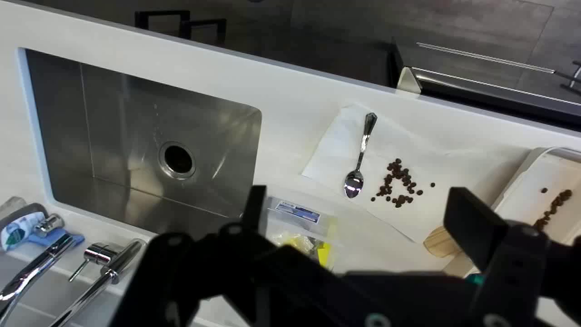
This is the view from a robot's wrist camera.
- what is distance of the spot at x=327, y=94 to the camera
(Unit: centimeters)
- approximately 58.9 cm
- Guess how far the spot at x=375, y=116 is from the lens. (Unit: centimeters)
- approximately 58.1 cm
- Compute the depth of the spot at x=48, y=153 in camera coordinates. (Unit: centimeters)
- approximately 84.3 cm
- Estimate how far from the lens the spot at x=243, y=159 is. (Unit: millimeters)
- approximately 699 mm
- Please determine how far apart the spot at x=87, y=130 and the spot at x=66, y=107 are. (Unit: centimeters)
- approximately 6.5 cm
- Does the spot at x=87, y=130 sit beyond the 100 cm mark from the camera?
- no
